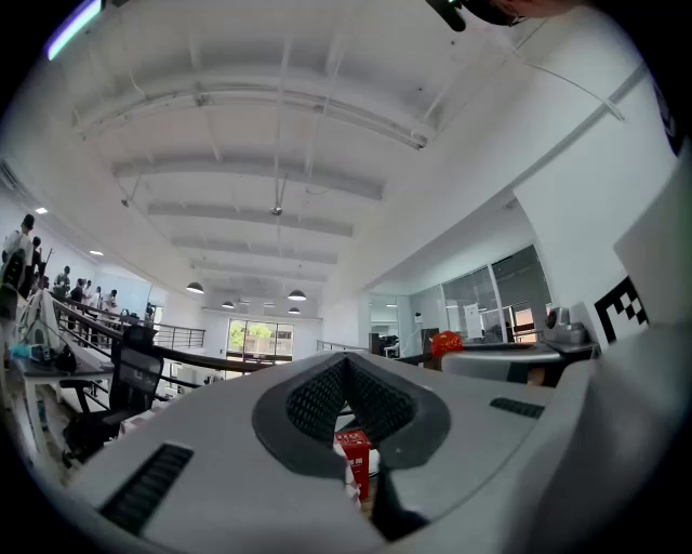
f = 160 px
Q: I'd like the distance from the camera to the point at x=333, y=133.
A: ~1.93 m.
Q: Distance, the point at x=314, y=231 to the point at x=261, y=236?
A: ~1.71 m.
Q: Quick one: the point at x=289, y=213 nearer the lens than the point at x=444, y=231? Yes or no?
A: No.
